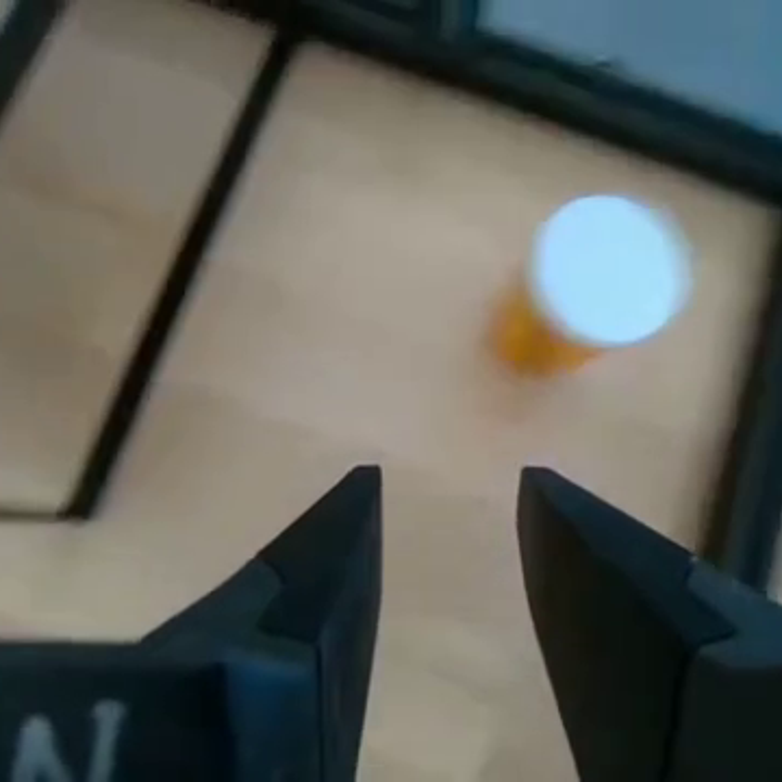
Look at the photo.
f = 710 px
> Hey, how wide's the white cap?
1.8 inches.
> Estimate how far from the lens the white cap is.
8.0 inches.
